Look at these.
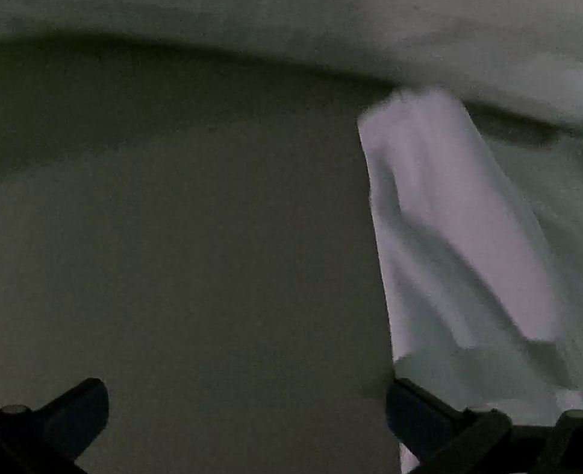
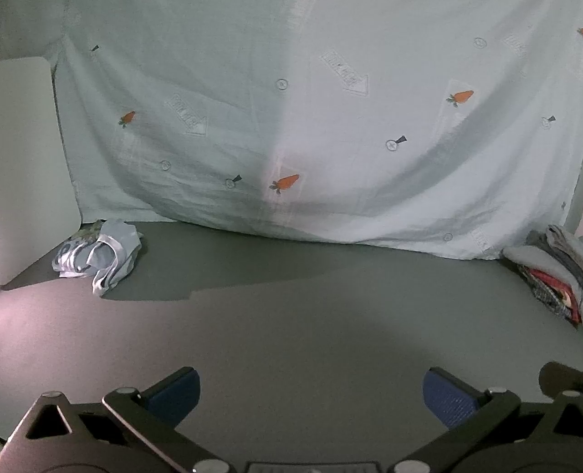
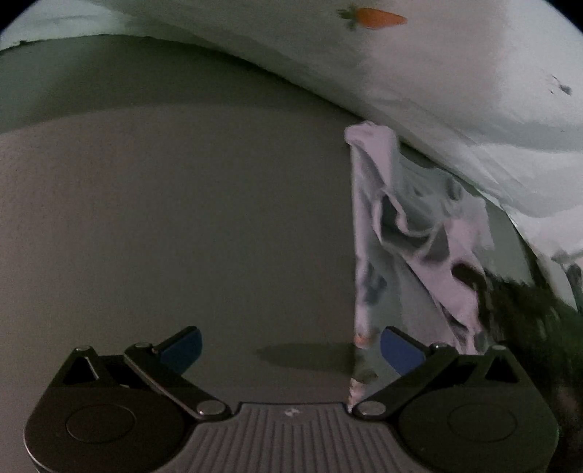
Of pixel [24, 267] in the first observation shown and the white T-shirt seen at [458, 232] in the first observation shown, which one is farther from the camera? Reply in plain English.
Between the white T-shirt seen at [458, 232] in the first observation shown and pixel [24, 267] in the first observation shown, the object deeper in the scene is the white T-shirt seen at [458, 232] in the first observation shown.
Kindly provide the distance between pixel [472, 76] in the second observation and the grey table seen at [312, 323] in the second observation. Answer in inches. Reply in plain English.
The Euclidean distance from pixel [472, 76] in the second observation to the grey table seen at [312, 323] in the second observation measures 27.6in.
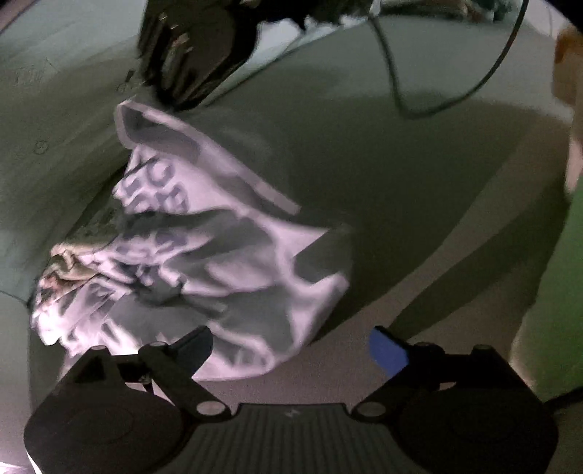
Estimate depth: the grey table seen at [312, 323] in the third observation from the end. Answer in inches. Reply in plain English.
The z-distance from the camera to the grey table seen at [312, 323] in the third observation from the end is 22.3in.
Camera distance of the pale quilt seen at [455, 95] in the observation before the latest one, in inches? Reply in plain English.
The range from the camera to the pale quilt seen at [455, 95] in the observation before the latest one is 11.5in.
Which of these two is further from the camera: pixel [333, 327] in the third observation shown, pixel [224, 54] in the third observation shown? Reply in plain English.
Between pixel [333, 327] in the third observation shown and pixel [224, 54] in the third observation shown, the greater distance from the camera belongs to pixel [224, 54] in the third observation shown.
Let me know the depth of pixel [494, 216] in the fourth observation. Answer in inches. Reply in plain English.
The camera sees pixel [494, 216] in the fourth observation at a depth of 5.5in.
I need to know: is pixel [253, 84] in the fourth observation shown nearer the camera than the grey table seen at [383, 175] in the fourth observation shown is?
no
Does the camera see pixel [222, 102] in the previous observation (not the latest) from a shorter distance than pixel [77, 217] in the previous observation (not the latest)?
no
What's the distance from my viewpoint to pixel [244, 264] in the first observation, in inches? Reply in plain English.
As far as I can tell, pixel [244, 264] in the first observation is 8.7in from the camera.
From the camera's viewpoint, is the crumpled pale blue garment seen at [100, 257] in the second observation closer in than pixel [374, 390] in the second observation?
no
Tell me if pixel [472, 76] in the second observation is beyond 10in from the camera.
yes
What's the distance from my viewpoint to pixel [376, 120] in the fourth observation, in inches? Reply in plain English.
Measured from the camera, pixel [376, 120] in the fourth observation is 8.6in away.
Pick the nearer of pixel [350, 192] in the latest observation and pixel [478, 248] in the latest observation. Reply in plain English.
Between pixel [478, 248] in the latest observation and pixel [350, 192] in the latest observation, the nearer to the camera turns out to be pixel [478, 248] in the latest observation.
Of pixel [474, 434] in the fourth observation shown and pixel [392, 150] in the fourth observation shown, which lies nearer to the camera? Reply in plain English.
Measured from the camera, the closer of pixel [474, 434] in the fourth observation shown and pixel [392, 150] in the fourth observation shown is pixel [474, 434] in the fourth observation shown.
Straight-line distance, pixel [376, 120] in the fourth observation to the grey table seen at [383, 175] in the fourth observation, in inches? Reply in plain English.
The grey table seen at [383, 175] in the fourth observation lies at a distance from pixel [376, 120] in the fourth observation of about 3.0in.
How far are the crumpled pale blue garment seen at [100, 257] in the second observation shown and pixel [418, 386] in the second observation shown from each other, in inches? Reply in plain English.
The crumpled pale blue garment seen at [100, 257] in the second observation shown and pixel [418, 386] in the second observation shown sit about 27.8in from each other.
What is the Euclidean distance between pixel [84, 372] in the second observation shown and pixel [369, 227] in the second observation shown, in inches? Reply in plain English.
Straight-line distance, pixel [84, 372] in the second observation shown to pixel [369, 227] in the second observation shown: 28.3in.
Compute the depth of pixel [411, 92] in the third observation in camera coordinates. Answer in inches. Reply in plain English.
Pixel [411, 92] in the third observation lies at roughly 12.2in from the camera.
